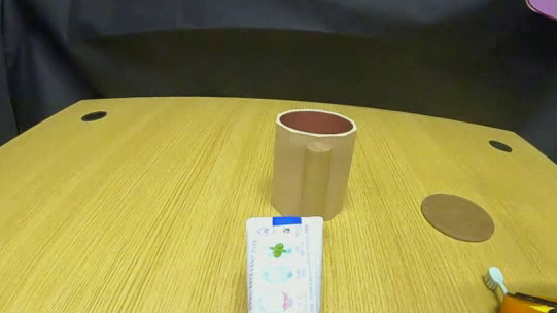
What depth would a depth sensor at the camera report for the coaster @ (457, 216)? [cm] A rough figure will do. Just the number. 33
What's the range from the camera to the beige cup @ (313, 162)? [cm] A rough figure will do. Just the number. 27
What's the straight distance from the coaster @ (457, 216) over to the white toothpaste tube @ (283, 287)? [cm] A rough figure will do. Just the number. 28
Could you estimate how far the spot at (298, 210) is from the camera? [cm] A rough figure will do. Just the number. 30
The wooden desktop @ (73, 247) closer than the white toothpaste tube @ (283, 287)? (Y/N) N
Is the spot at (420, 96) more than 45 centimeters from where the picture was taken? (Y/N) Y
For the spot at (519, 225) and the spot at (380, 0), which is farther from the camera? spot at (380, 0)
Camera-to-spot at (53, 41) range? [cm] A rough figure will do. Just the number. 63
